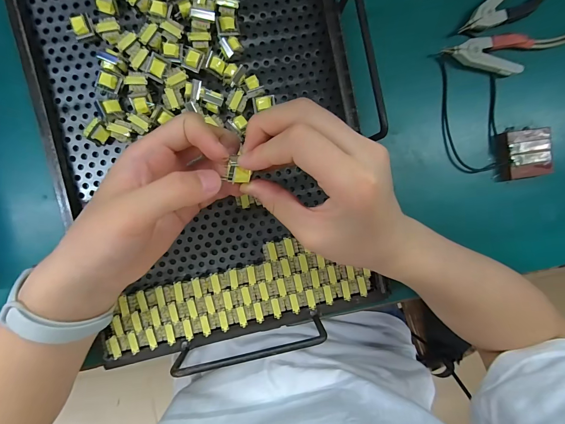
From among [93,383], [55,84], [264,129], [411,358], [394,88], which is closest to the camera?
[264,129]

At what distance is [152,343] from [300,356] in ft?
0.649

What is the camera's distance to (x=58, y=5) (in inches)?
10.15

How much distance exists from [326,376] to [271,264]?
0.621ft

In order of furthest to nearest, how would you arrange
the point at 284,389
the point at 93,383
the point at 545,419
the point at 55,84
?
the point at 93,383 → the point at 284,389 → the point at 55,84 → the point at 545,419

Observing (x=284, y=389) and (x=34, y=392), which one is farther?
(x=284, y=389)

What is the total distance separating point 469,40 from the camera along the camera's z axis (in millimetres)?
287

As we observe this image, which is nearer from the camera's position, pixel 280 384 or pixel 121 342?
pixel 121 342

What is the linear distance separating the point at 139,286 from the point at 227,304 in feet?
0.282

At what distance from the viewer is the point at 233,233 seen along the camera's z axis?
11.11 inches

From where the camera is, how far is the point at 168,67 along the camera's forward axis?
0.830 ft

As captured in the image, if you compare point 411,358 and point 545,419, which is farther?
point 411,358

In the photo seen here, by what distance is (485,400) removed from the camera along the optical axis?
258 mm

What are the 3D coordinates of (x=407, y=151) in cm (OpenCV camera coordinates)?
(12.7, -6.1, 29.8)

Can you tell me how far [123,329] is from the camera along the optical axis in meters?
0.264

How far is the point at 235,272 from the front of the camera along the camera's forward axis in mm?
268

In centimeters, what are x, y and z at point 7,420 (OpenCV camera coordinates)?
(-20.1, 15.3, 21.4)

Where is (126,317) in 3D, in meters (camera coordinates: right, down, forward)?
(-0.140, 0.094, 0.263)

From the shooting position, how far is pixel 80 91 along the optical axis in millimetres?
263

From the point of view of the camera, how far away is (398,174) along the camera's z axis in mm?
305

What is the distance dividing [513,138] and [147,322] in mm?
396

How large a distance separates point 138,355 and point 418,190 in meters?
0.317

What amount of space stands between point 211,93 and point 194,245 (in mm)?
139
